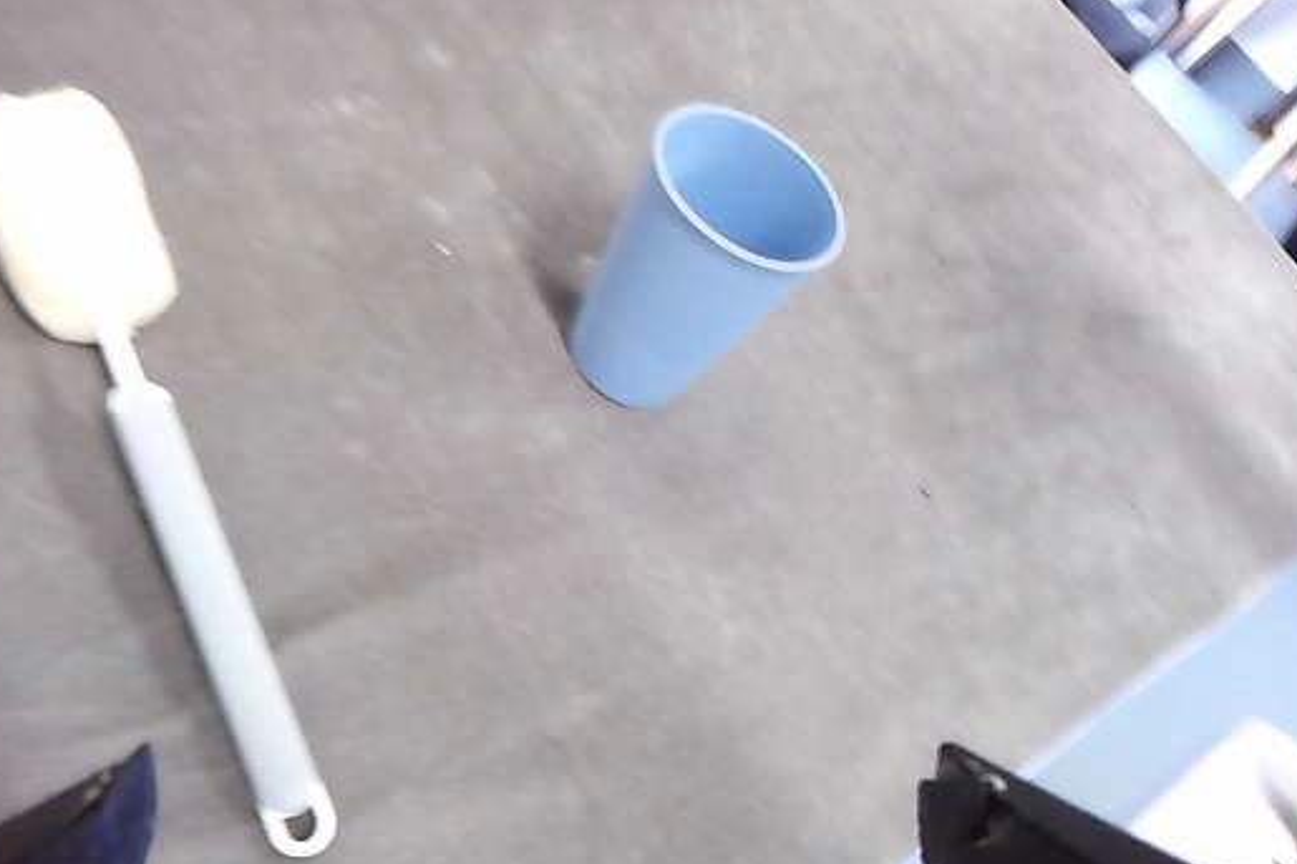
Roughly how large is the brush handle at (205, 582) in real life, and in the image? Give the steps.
Real size ≈ 16.4 cm
Endpoints: (126, 381), (312, 852)
Size in pixels = √((312 − 126)² + (852 − 381)²) = 506 px
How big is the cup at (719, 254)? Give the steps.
Real size ≈ 12.0 cm
Endpoints: (654, 407), (774, 130)
Size in pixels = √((774 − 654)² + (407 − 130)²) = 302 px
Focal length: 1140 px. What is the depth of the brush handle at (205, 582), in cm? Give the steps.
Distance from the camera = focal length × real size / size in pixels = 1140 × 16.4 / 506 = 36.9 cm
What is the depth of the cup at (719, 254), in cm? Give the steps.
Distance from the camera = focal length × real size / size in pixels = 1140 × 12.0 / 302 = 45.3 cm
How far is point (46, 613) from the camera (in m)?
0.353
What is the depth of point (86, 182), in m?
0.383
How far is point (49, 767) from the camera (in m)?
0.331
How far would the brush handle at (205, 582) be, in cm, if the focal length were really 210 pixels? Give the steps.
Distance from the camera = focal length × real size / size in pixels = 210 × 16.4 / 506 = 6.8 cm
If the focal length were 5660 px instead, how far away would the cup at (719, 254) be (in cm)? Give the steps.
Distance from the camera = focal length × real size / size in pixels = 5660 × 12.0 / 302 = 224.9 cm
